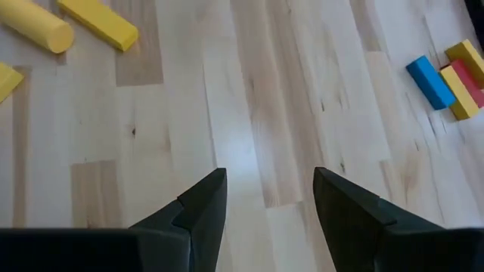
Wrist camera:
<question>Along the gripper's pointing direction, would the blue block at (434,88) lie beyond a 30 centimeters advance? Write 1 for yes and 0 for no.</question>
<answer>0</answer>
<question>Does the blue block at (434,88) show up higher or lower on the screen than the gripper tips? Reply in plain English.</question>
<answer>In the picture, the blue block at (434,88) appears higher than the gripper tips.</answer>
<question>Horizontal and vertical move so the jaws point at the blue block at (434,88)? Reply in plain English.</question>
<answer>Move the gripper 24.4 centimeters right and 0.3 centimeters up.</answer>
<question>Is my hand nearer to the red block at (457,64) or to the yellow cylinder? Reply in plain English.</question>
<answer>The yellow cylinder is nearest.</answer>
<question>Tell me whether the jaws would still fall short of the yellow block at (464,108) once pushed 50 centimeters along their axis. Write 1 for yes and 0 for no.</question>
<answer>0</answer>
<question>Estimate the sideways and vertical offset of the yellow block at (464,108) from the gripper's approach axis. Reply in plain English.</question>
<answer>To line the gripper up with the yellow block at (464,108) in its own frame, it should move 28.9 centimeters right and 2.4 centimeters down.</answer>
